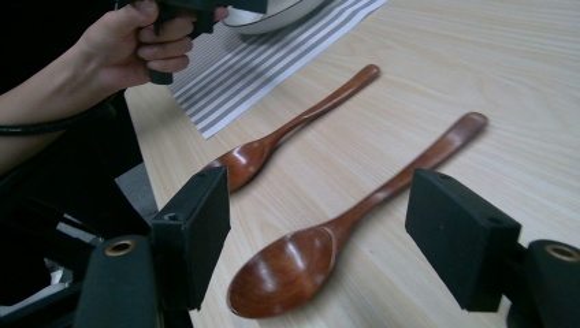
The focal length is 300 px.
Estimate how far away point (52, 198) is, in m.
0.41
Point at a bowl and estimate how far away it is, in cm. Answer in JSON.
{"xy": [244, 23], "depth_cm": 38.0}
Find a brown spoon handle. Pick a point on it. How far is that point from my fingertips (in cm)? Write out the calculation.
Where the fingertips would meet: pixel (313, 181), depth ≈ 11.2 cm
Brown spoon handle: pixel (370, 73), depth ≈ 25.4 cm
Ahead = object depth - fingertip depth = 25.4 - 11.2 = 14.2 cm
Right of the fingertips ≈ 6.0 cm
Down from the fingertips ≈ -8.4 cm
Straight-line distance = √(ahead² + right² + down²) = √(14.2² + 6.0² + (-8.4)²) = 17.6 cm
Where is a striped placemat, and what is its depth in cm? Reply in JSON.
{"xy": [242, 64], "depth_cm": 38.3}
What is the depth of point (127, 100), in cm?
48.1
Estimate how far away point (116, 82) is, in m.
0.31
